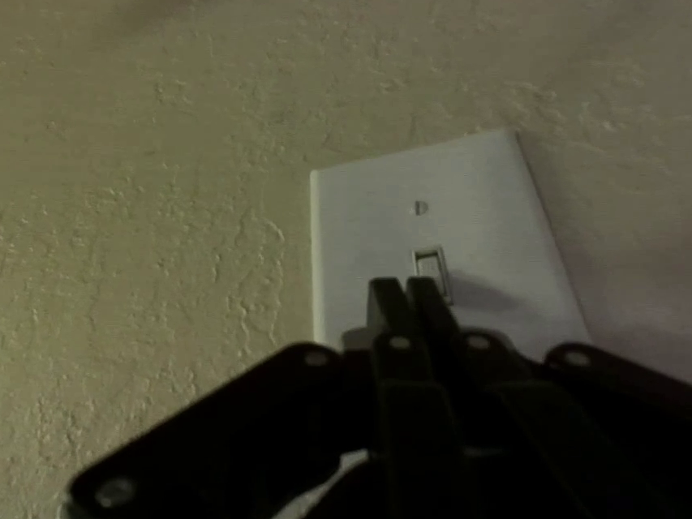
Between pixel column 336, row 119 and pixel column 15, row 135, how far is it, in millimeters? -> 197 millimeters or so.
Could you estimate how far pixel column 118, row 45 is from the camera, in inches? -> It's 14.4 inches away.
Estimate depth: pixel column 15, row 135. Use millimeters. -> 332 millimeters, roughly.
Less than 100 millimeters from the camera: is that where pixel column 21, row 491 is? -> no
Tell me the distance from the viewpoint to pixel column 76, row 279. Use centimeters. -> The camera is 24.5 centimeters from pixel column 76, row 279.
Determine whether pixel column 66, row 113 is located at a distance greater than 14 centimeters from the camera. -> yes
